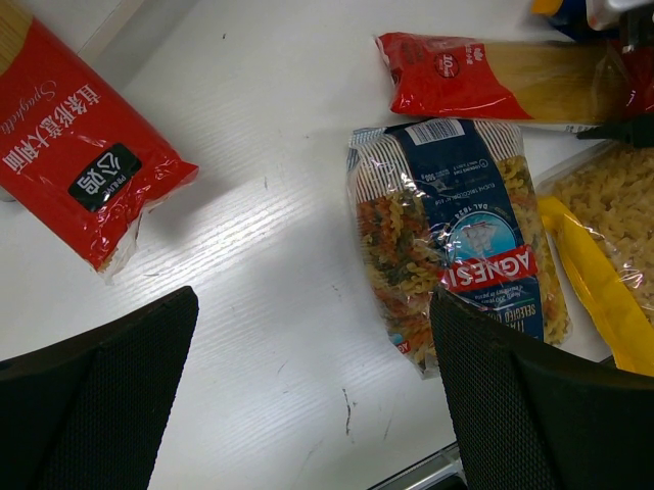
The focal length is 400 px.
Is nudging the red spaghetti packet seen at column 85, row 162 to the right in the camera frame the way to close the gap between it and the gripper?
yes

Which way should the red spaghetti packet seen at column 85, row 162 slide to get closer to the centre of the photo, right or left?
right

